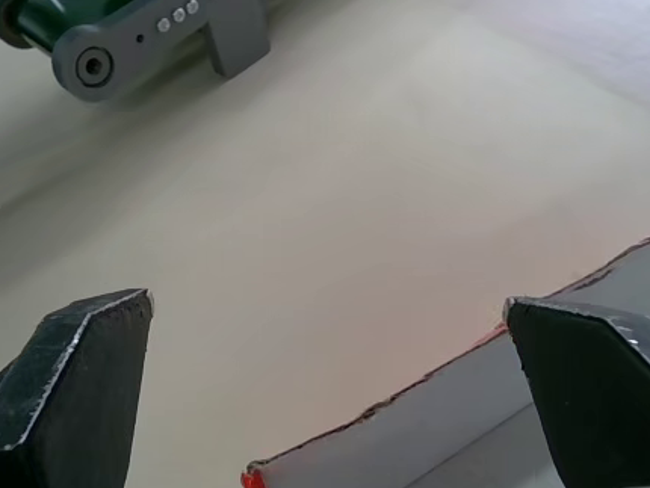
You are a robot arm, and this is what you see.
Prompt: Compare the point at (307,452) with the point at (38,145): which one is closer to the camera?
Response: The point at (307,452)

Prompt: Compare the point at (576,313) with the point at (405,65): which one is closer to the camera?
Response: The point at (576,313)

Prompt: Compare the point at (111,221) with the point at (634,467): which one is closer to the camera?
Response: The point at (634,467)

Prompt: Depth to the point at (114,151), please. In millimeters, please.
Response: 329 mm

Prompt: Judging from the image, how far is the point at (114,151) from the point at (634,467)? In millimeters, please.
Response: 310 mm

